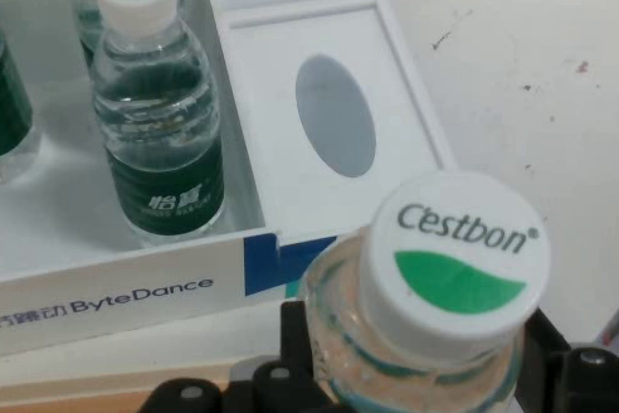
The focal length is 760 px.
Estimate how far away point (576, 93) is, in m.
0.540
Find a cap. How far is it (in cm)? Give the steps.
Pixel: (457, 249)
Endpoints: (360, 263), (548, 270)
Size in the image = √((548 - 360)² + (270 - 263)²) = 188 px
True size ≈ 3.4 cm
Depth = focal length × true size / size in the image = 760 × 3.4 / 188 = 13.7 cm
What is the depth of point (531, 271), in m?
0.141
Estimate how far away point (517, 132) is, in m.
0.518
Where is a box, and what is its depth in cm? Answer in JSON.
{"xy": [302, 142], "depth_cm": 41.3}
